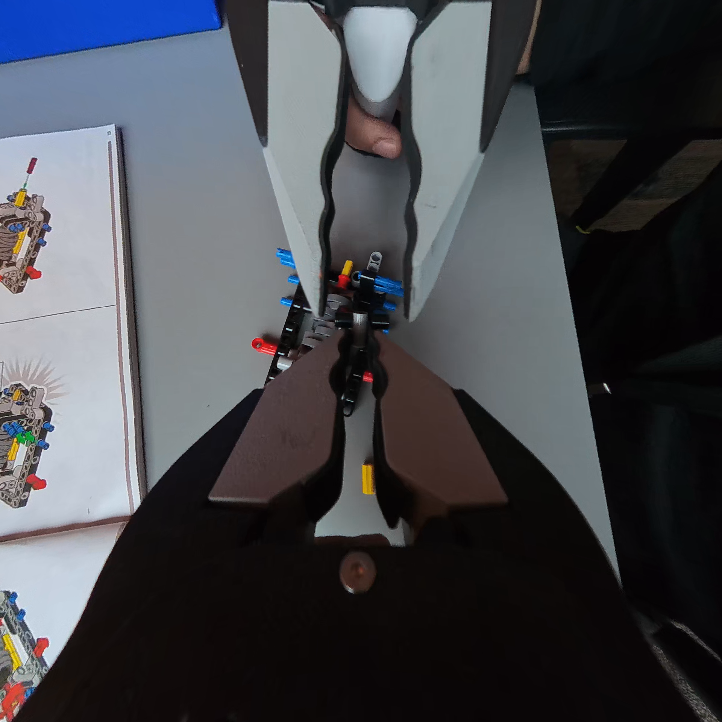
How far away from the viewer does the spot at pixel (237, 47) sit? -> Close to 10.0 centimetres.
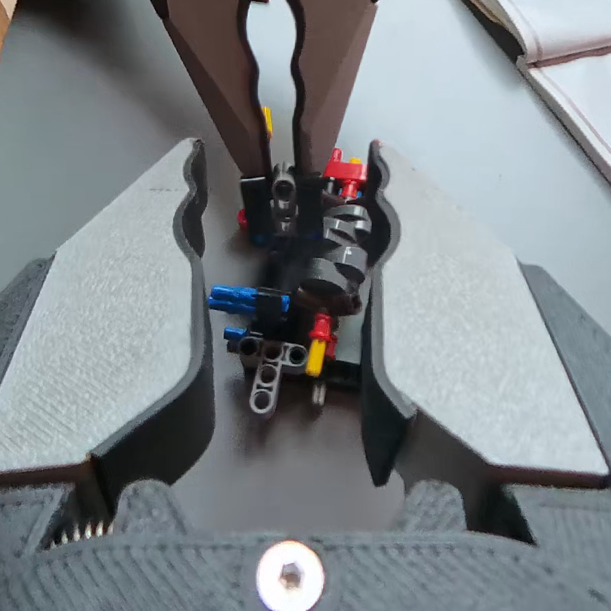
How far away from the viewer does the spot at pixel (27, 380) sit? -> Close to 7.4 centimetres.
